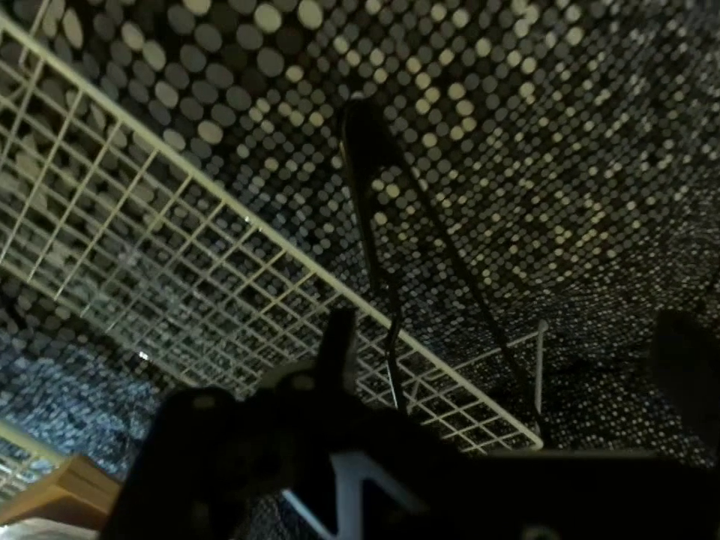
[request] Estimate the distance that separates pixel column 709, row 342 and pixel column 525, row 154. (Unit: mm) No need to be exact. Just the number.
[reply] 391
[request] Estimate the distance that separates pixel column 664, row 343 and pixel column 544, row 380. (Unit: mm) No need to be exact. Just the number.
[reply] 566
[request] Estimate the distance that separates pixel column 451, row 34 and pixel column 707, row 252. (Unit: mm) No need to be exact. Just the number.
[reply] 345
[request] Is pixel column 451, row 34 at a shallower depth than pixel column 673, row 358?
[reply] No.
